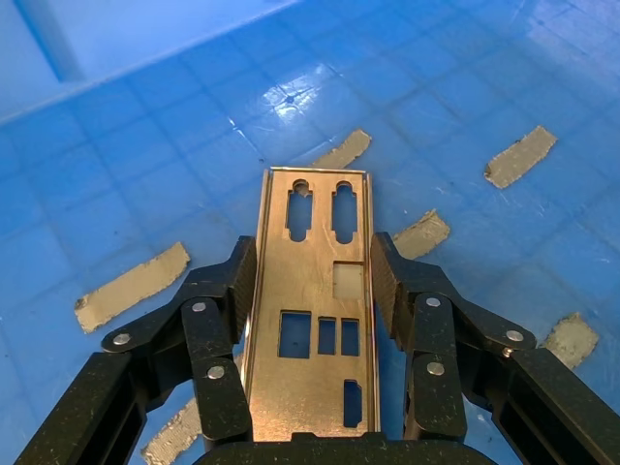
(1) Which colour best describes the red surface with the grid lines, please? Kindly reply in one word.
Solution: Blue
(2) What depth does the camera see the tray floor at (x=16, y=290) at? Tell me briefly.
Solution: Looks like 0.185m.
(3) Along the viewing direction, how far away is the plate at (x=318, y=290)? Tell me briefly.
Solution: About 0.188m.
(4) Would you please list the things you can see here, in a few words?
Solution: Gripper fingers, metal plate, tape strips, gridded surface
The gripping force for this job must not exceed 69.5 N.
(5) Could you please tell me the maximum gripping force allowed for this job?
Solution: The maximum gripping force allowed is 69.5 N.
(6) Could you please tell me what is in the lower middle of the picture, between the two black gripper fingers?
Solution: A metal plate with cutouts
